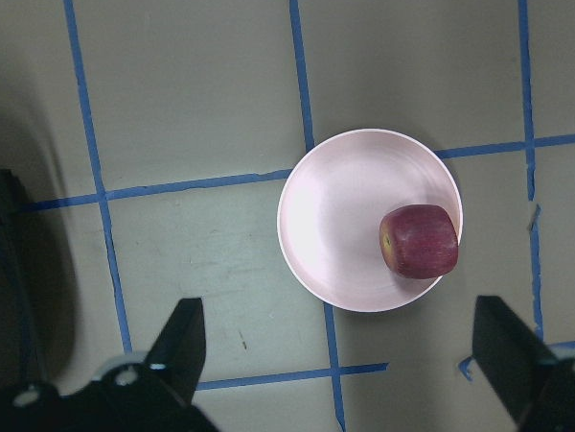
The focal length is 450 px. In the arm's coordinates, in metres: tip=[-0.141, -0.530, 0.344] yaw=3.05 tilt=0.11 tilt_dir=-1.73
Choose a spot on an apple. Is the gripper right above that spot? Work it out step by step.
Apple: pixel (418, 239)
Spot straight below the gripper: (321, 205)
Error right in the image ~ 0.091 m
Error up in the image ~ -0.027 m
Image right, in the arm's axes = (cos(yaw), sin(yaw)) = (cos(3.05), sin(3.05)) = (-0.996, 0.091)
Image up, in the arm's axes = (-sin(yaw), cos(yaw)) = (-0.091, -0.996)
Move = error right * image right + error up * image up = 0.091 * (-0.996, 0.091) + (-0.027) * (-0.091, -0.996) = (-0.088, 0.035) m
Goal = tip + move = (-0.141, -0.530) + (-0.088, 0.035) = (-0.229, -0.495) m
Distance to move = sqrt((-0.088)**2 + 0.035**2) = 0.095 m
Lined up (within 0.02 m)? 0.095 >= 0.02, so no
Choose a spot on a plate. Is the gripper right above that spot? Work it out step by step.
Plate: pixel (360, 175)
Spot straight below the gripper: (321, 205)
Error right in the image ~ 0.043 m
Error up in the image ~ 0.033 m
Image right, in the arm's axes = (cos(yaw), sin(yaw)) = (cos(3.05), sin(3.05)) = (-0.996, 0.091)
Image up, in the arm's axes = (-sin(yaw), cos(yaw)) = (-0.091, -0.996)
Move = error right * image right + error up * image up = 0.043 * (-0.996, 0.091) + 0.033 * (-0.091, -0.996) = (-0.046, -0.029) m
Goal = tip + move = (-0.141, -0.530) + (-0.046, -0.029) = (-0.187, -0.559) m
Distance to move = sqrt((-0.046)**2 + (-0.029)**2) = 0.054 m
Lined up (within 0.02 m)? 0.054 >= 0.02, so no
